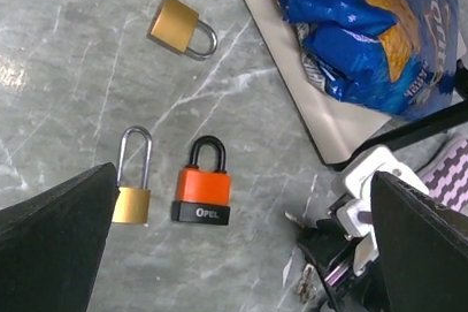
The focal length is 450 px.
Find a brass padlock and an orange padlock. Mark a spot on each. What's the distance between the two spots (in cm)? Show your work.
Brass padlock: at (174, 25), depth ≈ 35.8 cm
Orange padlock: at (205, 190), depth ≈ 36.0 cm
Gap across the image ≈ 13.3 cm
Depth gap = 36.0 - 35.8 = 0.2 cm
Total distance = √(gap across the image² + depth gap²) = √(13.3² + 0.2²) = 13.3 cm
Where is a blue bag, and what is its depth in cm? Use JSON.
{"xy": [381, 39], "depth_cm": 33.3}
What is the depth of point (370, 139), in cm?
45.0
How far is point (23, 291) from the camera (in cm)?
9.2
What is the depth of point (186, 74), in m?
0.377
